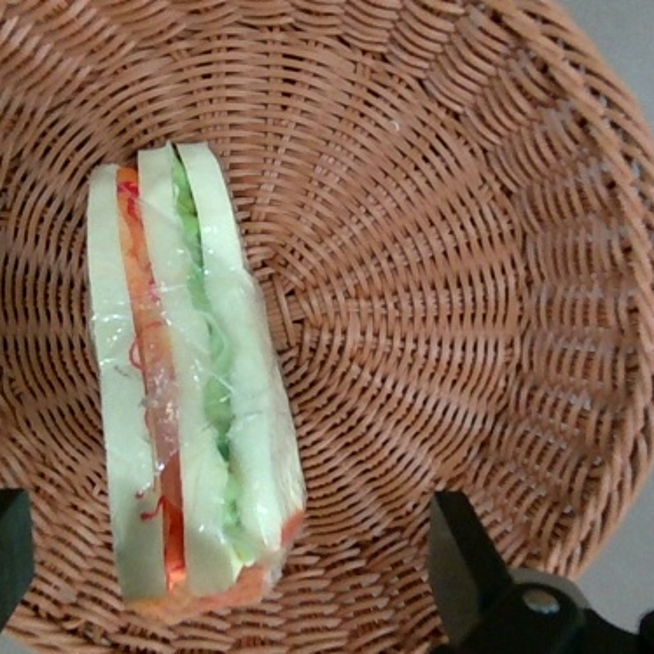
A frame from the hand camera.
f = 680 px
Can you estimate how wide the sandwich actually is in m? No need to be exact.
approx. 0.05 m

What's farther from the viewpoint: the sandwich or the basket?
the basket

